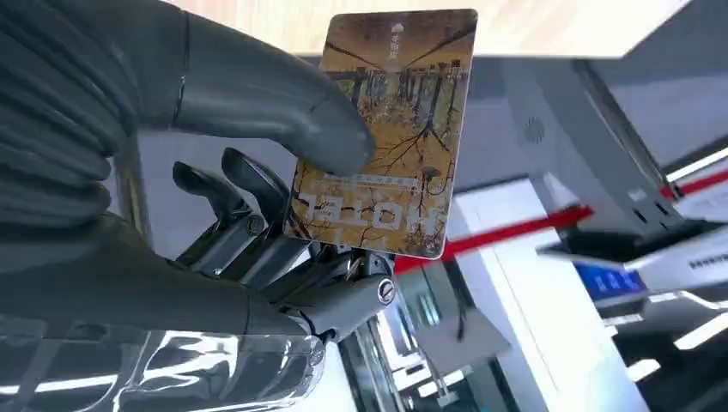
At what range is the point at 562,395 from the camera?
3.038 m

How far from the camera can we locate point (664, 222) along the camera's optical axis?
3.622ft

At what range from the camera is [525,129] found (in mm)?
1346

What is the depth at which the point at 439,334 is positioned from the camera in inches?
54.66

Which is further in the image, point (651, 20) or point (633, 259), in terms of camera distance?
point (633, 259)

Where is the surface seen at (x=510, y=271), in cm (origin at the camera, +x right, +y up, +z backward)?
(134.1, -57.4, -340.8)

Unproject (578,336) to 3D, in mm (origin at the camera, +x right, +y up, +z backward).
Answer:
(1917, -1139, -3305)

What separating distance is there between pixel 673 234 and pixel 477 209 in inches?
97.43

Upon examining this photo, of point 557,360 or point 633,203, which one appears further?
point 557,360

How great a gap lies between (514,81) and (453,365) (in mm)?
1025

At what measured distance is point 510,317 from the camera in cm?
320.3

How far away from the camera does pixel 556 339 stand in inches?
127.44

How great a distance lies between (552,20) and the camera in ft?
1.236

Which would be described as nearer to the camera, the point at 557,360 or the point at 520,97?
the point at 520,97

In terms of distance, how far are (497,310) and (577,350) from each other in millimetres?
774

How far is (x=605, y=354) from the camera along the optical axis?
3.298 meters

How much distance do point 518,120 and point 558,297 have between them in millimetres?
2650

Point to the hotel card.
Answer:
[390,129]
